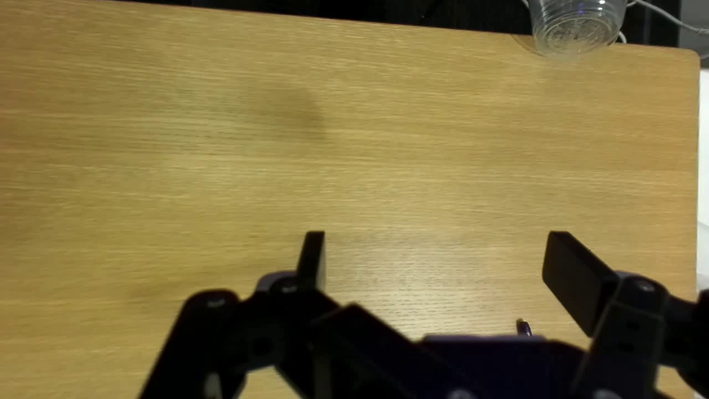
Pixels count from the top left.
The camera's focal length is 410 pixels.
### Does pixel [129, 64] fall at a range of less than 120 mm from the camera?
no

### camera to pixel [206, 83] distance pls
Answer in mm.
286 mm

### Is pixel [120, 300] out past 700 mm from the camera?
no

